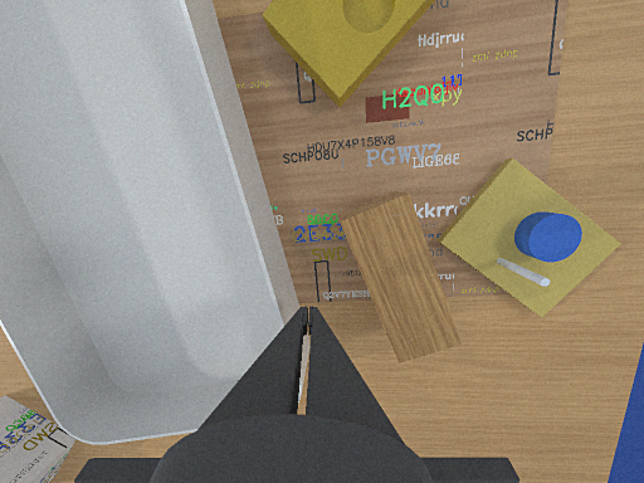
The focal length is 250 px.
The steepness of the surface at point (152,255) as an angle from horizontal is 0°.
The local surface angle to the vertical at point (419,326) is 90°.
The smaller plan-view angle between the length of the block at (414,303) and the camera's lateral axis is 67°.
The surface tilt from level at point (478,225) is 0°.
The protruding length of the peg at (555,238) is 0.6 inches.
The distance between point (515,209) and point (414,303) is 4.0 inches.
